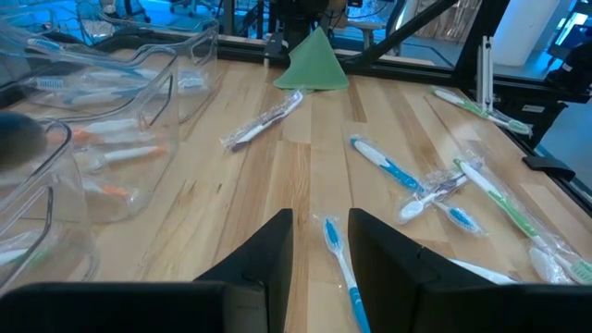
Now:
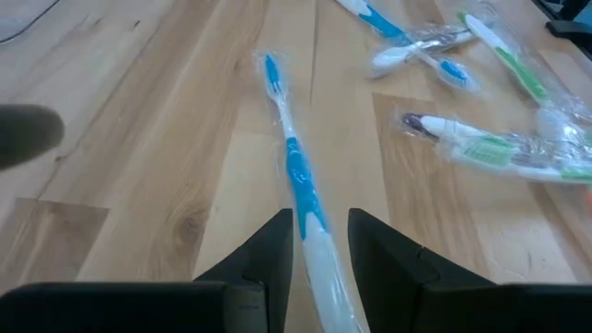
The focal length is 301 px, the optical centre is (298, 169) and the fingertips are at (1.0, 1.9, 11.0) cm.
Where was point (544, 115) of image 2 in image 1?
[535, 253]
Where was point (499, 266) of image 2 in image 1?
out of view
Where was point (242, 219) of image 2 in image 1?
out of view
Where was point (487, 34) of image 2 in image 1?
[479, 179]
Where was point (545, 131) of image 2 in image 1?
[539, 269]
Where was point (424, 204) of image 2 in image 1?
out of view
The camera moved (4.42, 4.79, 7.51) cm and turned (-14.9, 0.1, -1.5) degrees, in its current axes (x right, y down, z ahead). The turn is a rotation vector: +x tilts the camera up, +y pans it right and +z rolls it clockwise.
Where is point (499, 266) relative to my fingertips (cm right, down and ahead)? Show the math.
In image 1: out of view, so can't triangulate
Estimated depth ≈ 14.3 cm
Right of the camera ≈ 9.7 cm
Down from the camera ≈ 4.7 cm
From the fingertips = (right, down, depth) − fingertips = (9.7, 4.7, 14.3) − (1.0, 1.9, 11.0) = (8.7, 2.8, 3.3) cm
Is that point where the fingertips would close? no
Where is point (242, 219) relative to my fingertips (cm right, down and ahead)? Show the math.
In image 1: out of view, so can't triangulate
Estimated depth ≈ 14.1 cm
Right of the camera = (x − centre x) × depth / focal length = (242 − 298) × 14.1 / 301 = -2.6 cm
Down from the camera = (y − centre y) × depth / focal length = (219 − 169) × 14.1 / 301 = 2.3 cm
From the fingertips = (right, down, depth) − fingertips = (-2.6, 2.3, 14.1) − (1.0, 1.9, 11.0) = (-3.6, 0.4, 3.1) cm
Is that point where the fingertips would close? no
